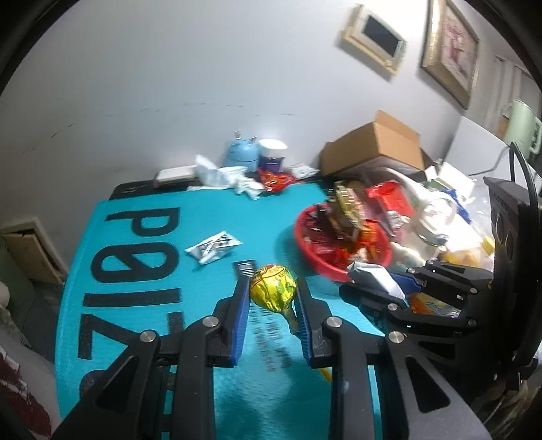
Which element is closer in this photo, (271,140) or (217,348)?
(217,348)

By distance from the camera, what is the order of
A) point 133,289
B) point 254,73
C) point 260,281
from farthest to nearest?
point 254,73
point 133,289
point 260,281

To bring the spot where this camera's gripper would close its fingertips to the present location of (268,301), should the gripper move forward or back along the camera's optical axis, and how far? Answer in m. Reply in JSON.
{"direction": "back", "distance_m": 0.024}

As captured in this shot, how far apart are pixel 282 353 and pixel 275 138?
51.8 centimetres

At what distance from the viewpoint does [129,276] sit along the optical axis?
0.894 ft

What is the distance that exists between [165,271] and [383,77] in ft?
2.613

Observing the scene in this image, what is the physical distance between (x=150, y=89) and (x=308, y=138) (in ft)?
1.506

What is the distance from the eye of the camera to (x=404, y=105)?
0.553 m

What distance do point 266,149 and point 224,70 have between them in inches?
9.31

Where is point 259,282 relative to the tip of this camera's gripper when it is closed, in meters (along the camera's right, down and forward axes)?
(-0.005, -0.006, -0.022)

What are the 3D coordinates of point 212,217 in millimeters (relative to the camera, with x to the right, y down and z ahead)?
(-116, -24, 410)

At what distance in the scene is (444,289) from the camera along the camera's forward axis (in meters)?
0.117

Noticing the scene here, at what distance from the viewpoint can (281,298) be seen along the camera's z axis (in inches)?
4.18

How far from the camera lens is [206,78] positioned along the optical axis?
1.255 ft

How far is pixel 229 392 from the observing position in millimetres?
185

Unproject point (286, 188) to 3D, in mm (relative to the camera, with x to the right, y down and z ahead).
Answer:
(42, -106, 533)

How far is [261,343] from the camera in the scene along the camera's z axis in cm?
24.3

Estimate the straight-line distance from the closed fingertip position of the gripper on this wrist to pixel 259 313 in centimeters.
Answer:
17.0

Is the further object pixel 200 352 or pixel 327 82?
pixel 327 82

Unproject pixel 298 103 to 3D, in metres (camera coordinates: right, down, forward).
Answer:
(0.078, -0.343, 0.490)

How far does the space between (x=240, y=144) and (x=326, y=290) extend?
1.248ft

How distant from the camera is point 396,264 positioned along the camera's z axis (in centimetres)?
32.6

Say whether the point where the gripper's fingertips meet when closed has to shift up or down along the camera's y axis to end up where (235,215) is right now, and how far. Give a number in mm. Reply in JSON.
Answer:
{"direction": "up", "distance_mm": 62}

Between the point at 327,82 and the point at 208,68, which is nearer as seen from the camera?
the point at 208,68

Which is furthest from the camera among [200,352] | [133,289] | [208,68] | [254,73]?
[254,73]

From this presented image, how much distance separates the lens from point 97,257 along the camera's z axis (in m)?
0.275

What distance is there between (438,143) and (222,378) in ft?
3.977
